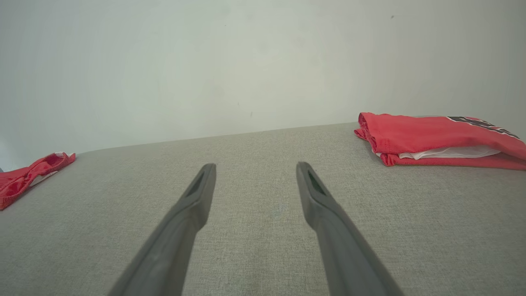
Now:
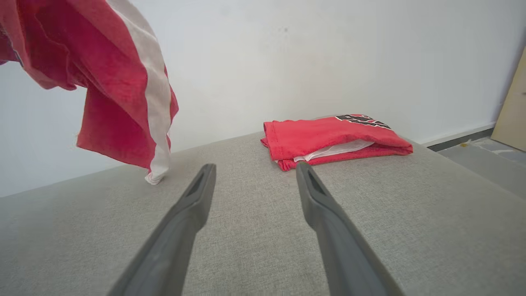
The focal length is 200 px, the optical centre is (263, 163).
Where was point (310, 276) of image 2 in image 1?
[427, 275]
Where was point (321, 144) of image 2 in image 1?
[437, 143]
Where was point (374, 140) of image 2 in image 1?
[503, 149]
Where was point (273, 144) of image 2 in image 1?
[377, 135]
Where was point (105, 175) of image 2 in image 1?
[203, 142]
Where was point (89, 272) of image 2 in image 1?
hidden
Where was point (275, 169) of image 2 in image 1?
[376, 162]
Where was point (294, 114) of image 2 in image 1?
[382, 110]
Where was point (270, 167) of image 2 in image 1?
[369, 159]
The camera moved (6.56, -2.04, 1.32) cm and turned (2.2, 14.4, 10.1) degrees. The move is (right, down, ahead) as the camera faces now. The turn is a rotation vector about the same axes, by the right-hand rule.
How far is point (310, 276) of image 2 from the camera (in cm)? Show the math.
In image 1: (427, 275)
Lens distortion: too large to triangulate
Estimated depth ≈ 17.1 cm
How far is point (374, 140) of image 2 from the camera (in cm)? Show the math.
In image 1: (503, 149)
Lens distortion: too large to triangulate
Estimated depth ≈ 28.8 cm
